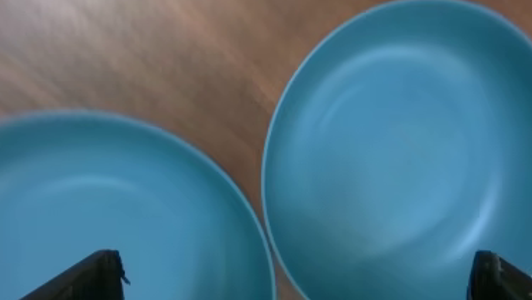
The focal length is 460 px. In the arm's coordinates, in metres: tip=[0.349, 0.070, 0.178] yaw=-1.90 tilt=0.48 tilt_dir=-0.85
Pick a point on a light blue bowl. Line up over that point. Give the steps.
Light blue bowl: pixel (419, 158)
Where the gripper would land: (220, 152)
Offset right in the image ~ 0.131 m
Offset up in the image ~ -0.007 m
Image right, in the arm's axes = (cos(yaw), sin(yaw)) = (cos(-1.90), sin(-1.90)) = (-0.323, -0.946)
Image up, in the arm's axes = (-sin(yaw), cos(yaw)) = (0.946, -0.323)
Move = offset right * image right + offset up * image up = 0.131 * (-0.323, -0.946) + (-0.007) * (0.946, -0.323) = (-0.049, -0.122) m
New position = tip + move = (0.349, 0.070) + (-0.049, -0.122) = (0.300, -0.052) m
Distance to move = sqrt((-0.049)**2 + (-0.122)**2) = 0.131 m
Lined up before the move (within 0.02 m)? 0.131 >= 0.02, so no
